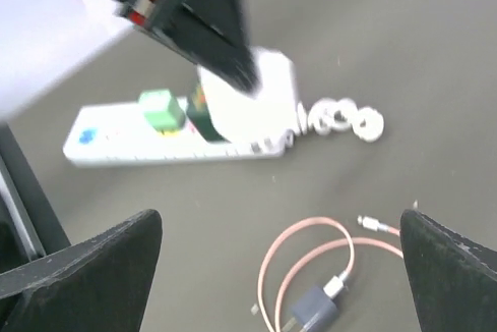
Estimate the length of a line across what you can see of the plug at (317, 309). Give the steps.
Physical size: about 3.6 cm
Opposite edges: (303, 295), (331, 323)
Size in pixels = sqrt((331 - 303)^2 + (323 - 295)^2) = 40 px
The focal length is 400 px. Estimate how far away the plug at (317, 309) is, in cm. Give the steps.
Distance from the camera = focal length * physical size / size in pixels = 400 * 3.6 / 40 = 36.0 cm
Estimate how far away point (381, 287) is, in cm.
35.9
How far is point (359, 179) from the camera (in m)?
0.426
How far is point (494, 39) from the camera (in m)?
0.486
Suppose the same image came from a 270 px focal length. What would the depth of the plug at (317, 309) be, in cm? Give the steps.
Distance from the camera = focal length * physical size / size in pixels = 270 * 3.6 / 40 = 24.3 cm
